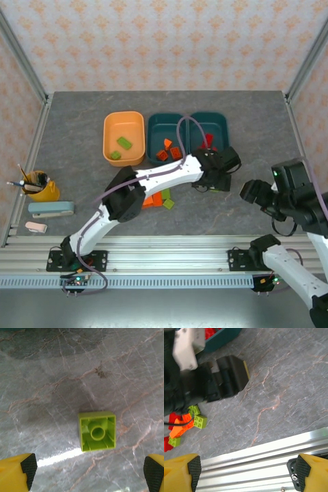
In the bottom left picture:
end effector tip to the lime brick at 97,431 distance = 4cm.
